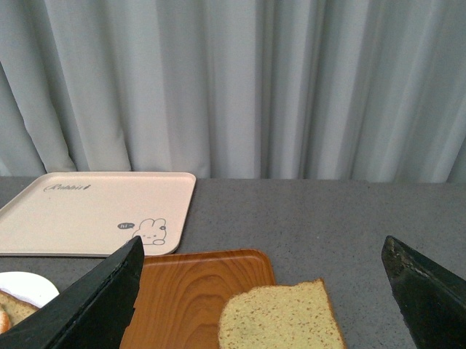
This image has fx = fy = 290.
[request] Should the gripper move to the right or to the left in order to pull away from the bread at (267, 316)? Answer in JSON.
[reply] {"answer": "left"}
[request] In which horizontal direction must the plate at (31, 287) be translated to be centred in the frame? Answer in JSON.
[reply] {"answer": "right"}
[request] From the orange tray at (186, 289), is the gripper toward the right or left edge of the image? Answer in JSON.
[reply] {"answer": "right"}
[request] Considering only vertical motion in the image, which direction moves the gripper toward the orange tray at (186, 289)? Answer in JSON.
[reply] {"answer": "down"}
